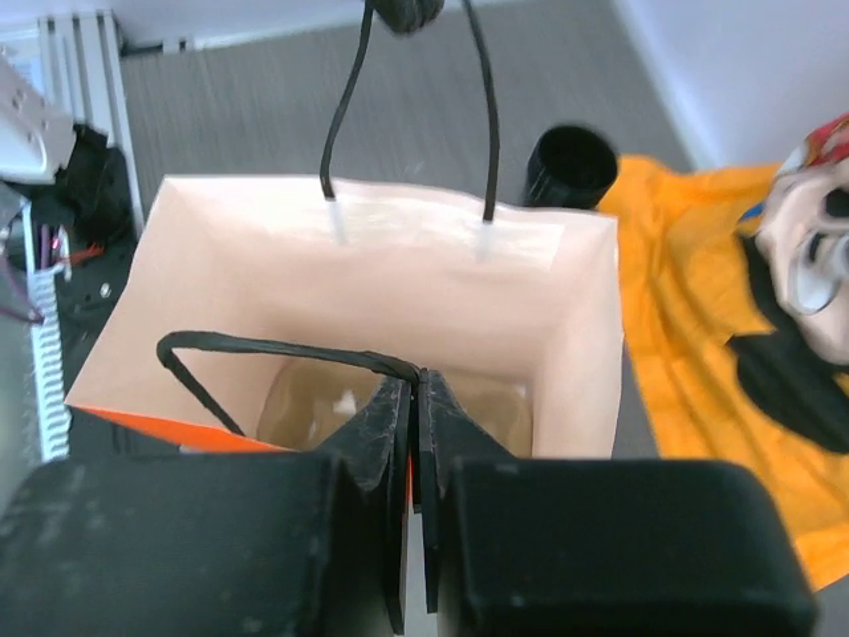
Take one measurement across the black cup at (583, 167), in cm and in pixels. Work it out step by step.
Actual span ≈ 9.2 cm
Opposite edges: (528, 165), (617, 169)
Span in the image = sqrt((617 - 528)^2 + (169 - 165)^2) = 89 px
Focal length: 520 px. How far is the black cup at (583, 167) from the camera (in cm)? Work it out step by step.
Depth = focal length * actual span / span in the image = 520 * 9.2 / 89 = 53.8 cm
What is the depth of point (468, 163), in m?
0.666
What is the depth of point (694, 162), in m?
0.704
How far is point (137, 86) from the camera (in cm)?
65.5
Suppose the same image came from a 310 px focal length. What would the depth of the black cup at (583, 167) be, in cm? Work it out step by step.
Depth = focal length * actual span / span in the image = 310 * 9.2 / 89 = 32.0 cm
